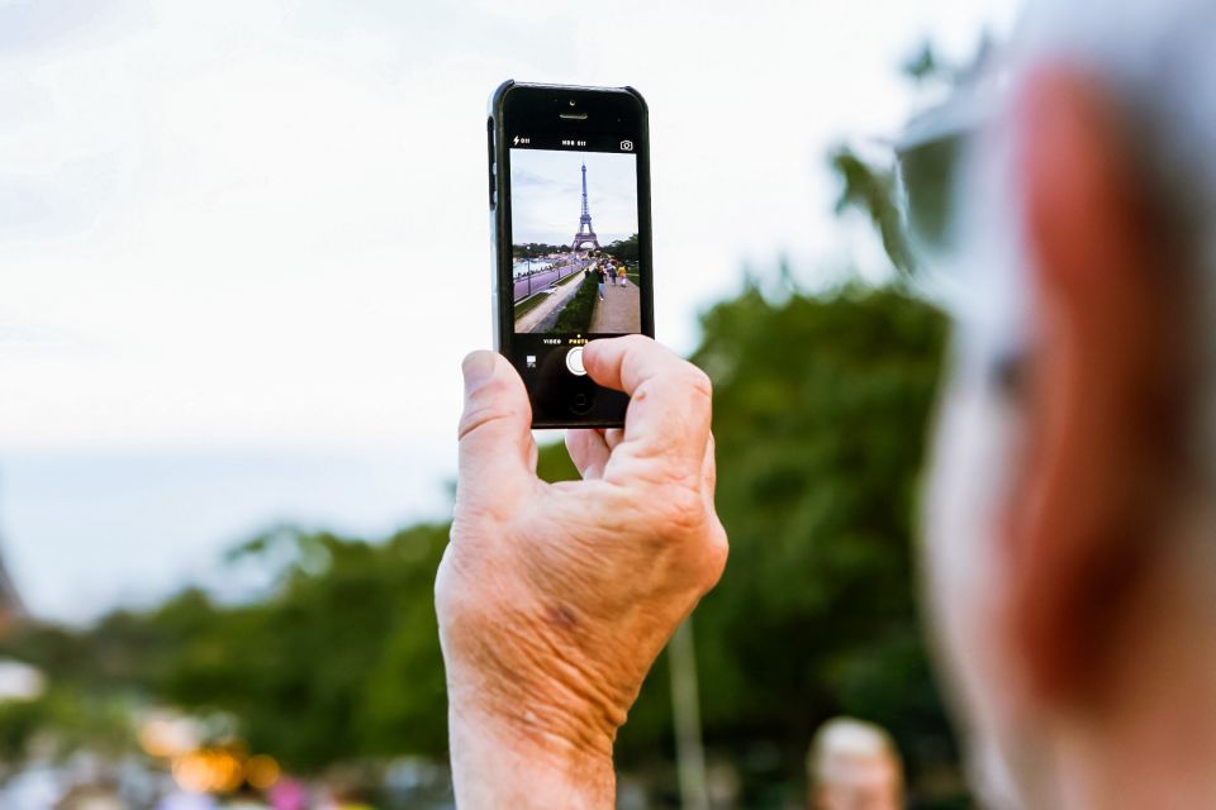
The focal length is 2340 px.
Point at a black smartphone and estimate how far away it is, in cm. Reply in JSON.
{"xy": [569, 238], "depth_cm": 85.8}
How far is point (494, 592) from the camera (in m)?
0.69
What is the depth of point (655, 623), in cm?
70.3
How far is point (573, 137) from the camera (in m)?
0.90
